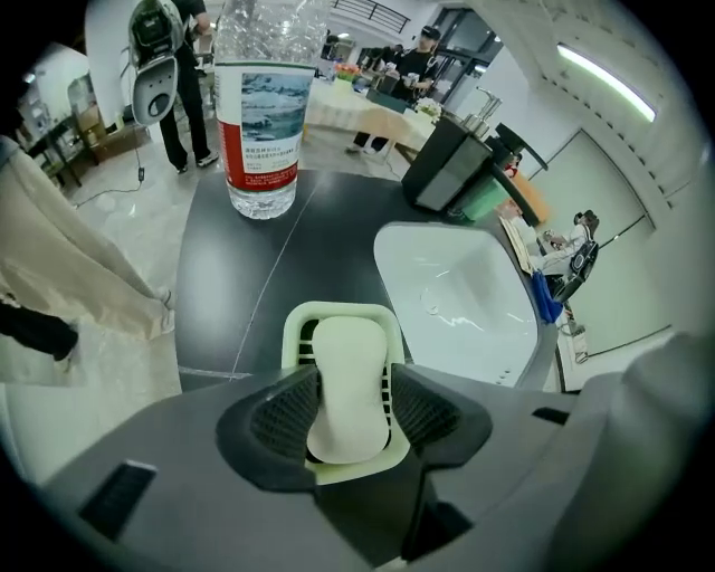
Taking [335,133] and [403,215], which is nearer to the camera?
[403,215]

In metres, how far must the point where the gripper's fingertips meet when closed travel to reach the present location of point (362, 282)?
0.08

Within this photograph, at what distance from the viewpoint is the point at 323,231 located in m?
0.17

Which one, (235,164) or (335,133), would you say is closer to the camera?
(235,164)

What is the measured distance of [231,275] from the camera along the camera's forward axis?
12.5 cm

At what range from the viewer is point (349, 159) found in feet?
5.93

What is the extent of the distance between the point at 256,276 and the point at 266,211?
0.212ft

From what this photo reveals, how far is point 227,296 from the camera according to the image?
0.387 feet

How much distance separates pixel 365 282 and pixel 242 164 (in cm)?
14.5

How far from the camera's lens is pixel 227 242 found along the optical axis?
13.3cm

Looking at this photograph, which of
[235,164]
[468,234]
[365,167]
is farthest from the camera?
[365,167]

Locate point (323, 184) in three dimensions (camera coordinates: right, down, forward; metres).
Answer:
(-0.041, -0.129, 0.202)

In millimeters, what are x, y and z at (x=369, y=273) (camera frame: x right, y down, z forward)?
(15, -10, 172)

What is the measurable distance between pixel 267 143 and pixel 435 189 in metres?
0.23

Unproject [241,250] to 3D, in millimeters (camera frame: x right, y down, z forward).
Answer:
(-102, -29, 135)

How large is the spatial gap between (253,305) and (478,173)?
1.183ft

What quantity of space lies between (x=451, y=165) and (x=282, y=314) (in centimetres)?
26.7

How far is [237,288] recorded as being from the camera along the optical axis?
123 mm

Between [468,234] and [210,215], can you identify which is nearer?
[210,215]

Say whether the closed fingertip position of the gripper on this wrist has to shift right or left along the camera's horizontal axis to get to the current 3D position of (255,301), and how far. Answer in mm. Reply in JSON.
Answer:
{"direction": "left", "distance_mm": 88}

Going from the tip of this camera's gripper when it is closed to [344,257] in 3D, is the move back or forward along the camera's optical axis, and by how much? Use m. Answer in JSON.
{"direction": "forward", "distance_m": 0.060}

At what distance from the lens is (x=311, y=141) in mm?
1720

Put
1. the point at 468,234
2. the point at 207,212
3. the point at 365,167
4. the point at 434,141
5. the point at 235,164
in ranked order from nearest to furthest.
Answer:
the point at 235,164
the point at 207,212
the point at 434,141
the point at 468,234
the point at 365,167

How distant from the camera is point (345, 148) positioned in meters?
1.90

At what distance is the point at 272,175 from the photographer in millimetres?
114

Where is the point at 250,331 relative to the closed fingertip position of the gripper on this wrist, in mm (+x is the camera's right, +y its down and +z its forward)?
(-88, -16, 6)

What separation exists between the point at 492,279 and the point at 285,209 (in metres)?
0.43
